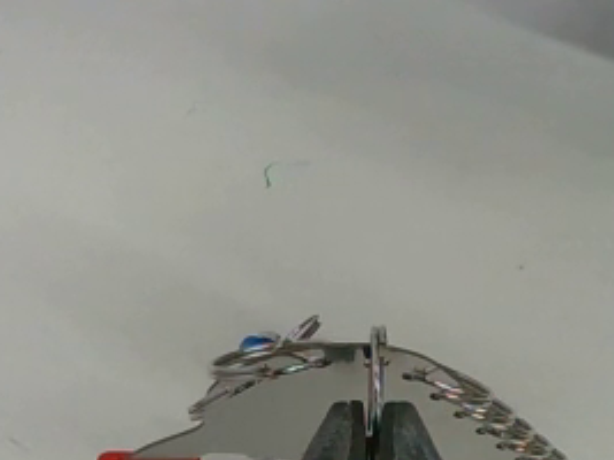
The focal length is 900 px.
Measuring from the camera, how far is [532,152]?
0.317 m

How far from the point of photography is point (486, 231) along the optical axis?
0.304 metres

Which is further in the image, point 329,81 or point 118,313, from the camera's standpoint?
point 329,81

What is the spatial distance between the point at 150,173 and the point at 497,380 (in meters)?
0.143

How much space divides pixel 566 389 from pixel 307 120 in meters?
0.135

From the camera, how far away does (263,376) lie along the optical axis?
0.550 ft

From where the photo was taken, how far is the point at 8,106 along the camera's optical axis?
0.349m

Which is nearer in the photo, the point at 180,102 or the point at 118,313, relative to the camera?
the point at 118,313

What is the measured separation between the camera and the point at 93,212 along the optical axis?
32.2 centimetres

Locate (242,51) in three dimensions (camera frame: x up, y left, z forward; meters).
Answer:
(0.067, 0.024, 0.352)

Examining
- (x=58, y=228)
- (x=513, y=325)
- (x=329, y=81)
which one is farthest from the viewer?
(x=329, y=81)

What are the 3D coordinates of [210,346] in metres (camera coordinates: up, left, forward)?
(-0.038, 0.031, 0.293)

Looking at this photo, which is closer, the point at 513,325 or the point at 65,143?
the point at 513,325

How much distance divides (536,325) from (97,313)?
14.5cm

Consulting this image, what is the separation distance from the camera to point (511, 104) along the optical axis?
1.077 ft

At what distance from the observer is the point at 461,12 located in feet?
1.153

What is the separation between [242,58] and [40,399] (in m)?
0.146

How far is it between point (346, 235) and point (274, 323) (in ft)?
0.130

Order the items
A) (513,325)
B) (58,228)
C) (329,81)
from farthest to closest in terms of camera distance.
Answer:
(329,81), (58,228), (513,325)

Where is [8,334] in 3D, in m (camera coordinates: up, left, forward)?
(-0.035, 0.098, 0.303)

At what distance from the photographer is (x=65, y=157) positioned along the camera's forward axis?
335 mm

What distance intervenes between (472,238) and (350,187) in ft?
0.153

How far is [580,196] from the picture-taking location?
307 millimetres
